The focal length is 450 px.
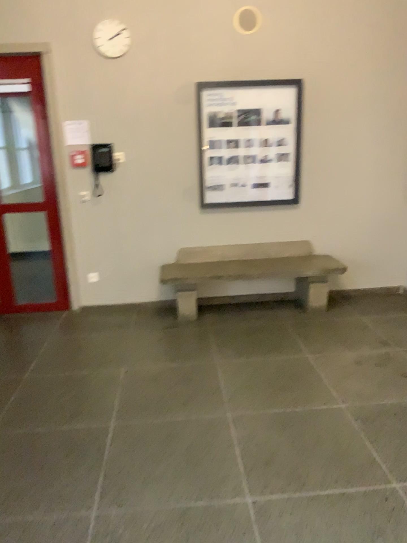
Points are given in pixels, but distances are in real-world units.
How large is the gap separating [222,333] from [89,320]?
1313mm

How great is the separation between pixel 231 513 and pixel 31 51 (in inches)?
152

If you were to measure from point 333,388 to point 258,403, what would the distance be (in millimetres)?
516

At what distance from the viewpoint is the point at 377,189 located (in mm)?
4465

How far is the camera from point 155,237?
174 inches

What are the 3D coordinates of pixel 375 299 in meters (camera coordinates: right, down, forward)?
(1.72, 0.33, 4.51)

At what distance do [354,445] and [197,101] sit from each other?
312 cm

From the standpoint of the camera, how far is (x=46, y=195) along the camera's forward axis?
4266 millimetres

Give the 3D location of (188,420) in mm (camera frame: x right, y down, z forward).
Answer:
(-82, 907, 2658)

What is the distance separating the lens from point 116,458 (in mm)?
2352

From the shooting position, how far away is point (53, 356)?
11.7 feet

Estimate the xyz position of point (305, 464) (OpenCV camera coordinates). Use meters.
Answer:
(0.51, 0.99, 2.25)

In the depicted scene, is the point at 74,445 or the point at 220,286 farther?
the point at 220,286

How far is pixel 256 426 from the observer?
2.57 m

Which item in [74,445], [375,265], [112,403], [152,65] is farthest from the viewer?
[375,265]

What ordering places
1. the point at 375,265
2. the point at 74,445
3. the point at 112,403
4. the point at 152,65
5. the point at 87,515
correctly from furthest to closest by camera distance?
the point at 375,265, the point at 152,65, the point at 112,403, the point at 74,445, the point at 87,515

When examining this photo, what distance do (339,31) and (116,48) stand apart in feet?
6.57

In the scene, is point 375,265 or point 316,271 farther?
point 375,265

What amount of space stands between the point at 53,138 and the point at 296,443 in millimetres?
3299

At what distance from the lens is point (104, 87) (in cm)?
403

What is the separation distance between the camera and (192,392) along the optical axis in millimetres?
2965

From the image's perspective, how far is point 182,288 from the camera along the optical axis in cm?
417

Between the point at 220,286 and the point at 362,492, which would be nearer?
the point at 362,492
